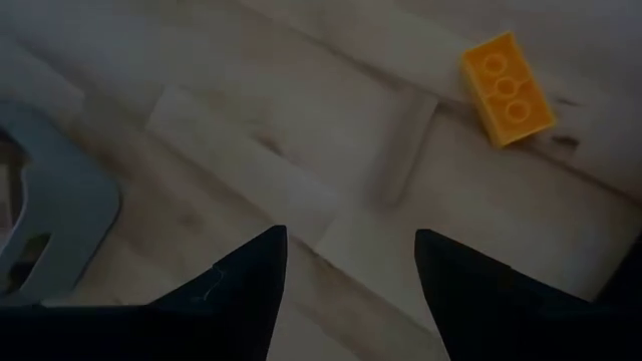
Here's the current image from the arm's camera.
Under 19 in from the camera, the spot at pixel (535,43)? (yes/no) Yes.
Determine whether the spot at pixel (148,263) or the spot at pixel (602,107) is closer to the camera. The spot at pixel (602,107).
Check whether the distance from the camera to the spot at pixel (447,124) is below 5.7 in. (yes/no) No.
